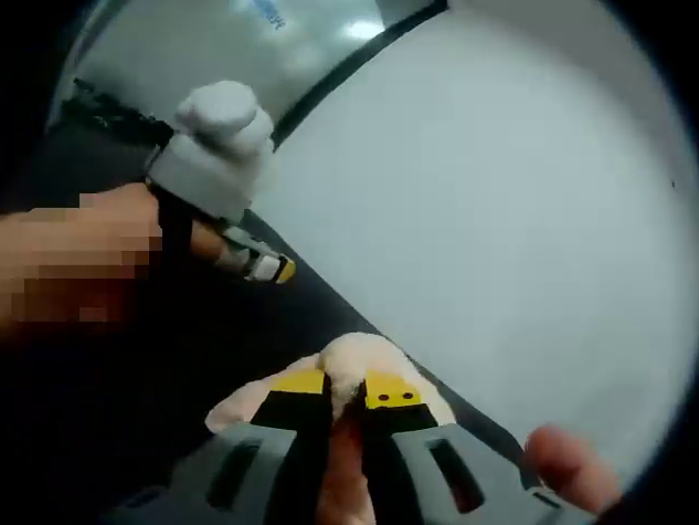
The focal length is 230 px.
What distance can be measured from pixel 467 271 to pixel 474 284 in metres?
0.039

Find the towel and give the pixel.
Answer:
(352, 360)

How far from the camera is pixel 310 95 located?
0.716 metres

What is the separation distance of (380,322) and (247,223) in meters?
0.440

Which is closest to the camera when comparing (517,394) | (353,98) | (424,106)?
(517,394)

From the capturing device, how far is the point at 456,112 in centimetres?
59.2

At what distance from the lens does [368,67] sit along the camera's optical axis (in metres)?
0.715

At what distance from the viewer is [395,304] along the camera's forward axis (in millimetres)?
589

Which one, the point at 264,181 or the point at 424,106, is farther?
the point at 264,181

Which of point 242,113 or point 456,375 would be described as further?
point 456,375

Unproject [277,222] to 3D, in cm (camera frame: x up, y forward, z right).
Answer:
(13.0, 73.1, -23.4)

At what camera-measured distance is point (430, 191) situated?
59.4cm

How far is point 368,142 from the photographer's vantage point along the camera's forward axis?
0.668 m

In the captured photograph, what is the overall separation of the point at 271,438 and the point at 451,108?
86.1cm

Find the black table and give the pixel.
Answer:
(162, 382)

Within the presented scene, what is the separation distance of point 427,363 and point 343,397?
53.4 centimetres

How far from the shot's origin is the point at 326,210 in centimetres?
68.0

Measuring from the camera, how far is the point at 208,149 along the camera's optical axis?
8.4 cm

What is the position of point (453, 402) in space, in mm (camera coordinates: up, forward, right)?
(-309, 410, 229)
